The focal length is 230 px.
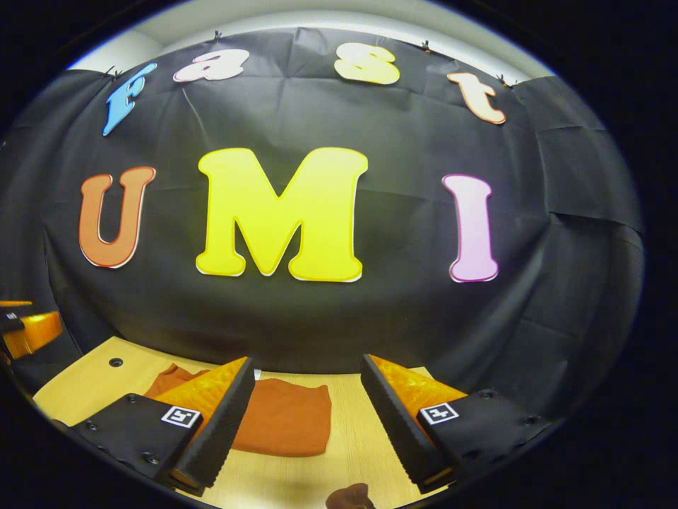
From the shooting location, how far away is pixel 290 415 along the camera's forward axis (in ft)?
1.281

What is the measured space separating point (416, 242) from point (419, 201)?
121mm

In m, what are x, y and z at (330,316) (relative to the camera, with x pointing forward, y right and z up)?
(0.522, -0.019, -0.168)

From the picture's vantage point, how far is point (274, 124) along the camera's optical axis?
47.1 centimetres

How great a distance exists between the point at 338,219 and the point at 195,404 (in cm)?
47.8

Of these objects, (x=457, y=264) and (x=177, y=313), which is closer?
(x=177, y=313)

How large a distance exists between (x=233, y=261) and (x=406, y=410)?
484mm

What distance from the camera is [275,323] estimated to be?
50.4 cm

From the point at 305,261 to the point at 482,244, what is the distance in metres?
0.514

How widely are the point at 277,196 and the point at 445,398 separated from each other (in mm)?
494

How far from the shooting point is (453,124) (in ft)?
1.824

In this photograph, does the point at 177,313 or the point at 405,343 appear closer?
the point at 177,313

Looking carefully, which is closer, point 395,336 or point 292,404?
point 292,404

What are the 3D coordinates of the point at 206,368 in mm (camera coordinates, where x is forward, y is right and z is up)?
(516, -389, -397)

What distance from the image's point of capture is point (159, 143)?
1.273 feet

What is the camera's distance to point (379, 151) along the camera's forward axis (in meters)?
0.528

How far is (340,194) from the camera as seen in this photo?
0.502 metres

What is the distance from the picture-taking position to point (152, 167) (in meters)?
0.397

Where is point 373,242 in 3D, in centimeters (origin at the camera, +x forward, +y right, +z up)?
(52.9, 8.1, 3.1)

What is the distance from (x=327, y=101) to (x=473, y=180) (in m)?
0.493

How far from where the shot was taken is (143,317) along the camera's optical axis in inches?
17.11
